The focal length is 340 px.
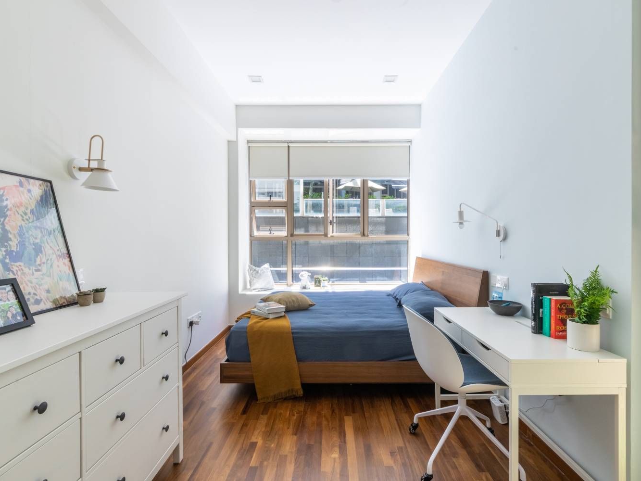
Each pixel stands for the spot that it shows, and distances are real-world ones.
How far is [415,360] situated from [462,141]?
1.94m

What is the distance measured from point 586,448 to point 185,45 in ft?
12.4

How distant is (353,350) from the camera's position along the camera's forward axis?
2597mm

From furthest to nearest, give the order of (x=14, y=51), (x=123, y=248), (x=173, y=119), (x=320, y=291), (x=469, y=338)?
(x=320, y=291), (x=173, y=119), (x=123, y=248), (x=469, y=338), (x=14, y=51)

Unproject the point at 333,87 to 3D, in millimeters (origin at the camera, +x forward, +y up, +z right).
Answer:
(3862, 1743, 148)

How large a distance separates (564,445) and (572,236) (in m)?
1.11

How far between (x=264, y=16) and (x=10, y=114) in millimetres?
1889

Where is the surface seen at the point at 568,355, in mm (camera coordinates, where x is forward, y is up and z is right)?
(1420, -492, 1062)

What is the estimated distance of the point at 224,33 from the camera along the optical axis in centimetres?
286

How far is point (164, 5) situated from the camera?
2.51m

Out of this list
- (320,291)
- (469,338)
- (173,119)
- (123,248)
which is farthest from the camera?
(320,291)

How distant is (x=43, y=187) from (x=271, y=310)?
5.68 feet

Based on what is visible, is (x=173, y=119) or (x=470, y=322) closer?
(x=470, y=322)

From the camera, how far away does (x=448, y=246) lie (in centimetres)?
339

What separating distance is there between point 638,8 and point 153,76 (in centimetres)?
287

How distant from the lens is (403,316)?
9.65ft

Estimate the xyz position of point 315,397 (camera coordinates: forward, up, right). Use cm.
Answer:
(262, -122, -4)

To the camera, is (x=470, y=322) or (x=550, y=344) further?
(x=470, y=322)

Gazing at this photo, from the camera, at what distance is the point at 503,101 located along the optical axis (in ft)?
7.54

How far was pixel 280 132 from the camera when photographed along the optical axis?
456cm

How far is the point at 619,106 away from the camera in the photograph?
141 centimetres

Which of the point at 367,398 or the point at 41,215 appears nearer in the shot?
the point at 41,215

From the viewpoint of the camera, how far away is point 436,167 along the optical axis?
12.3 feet
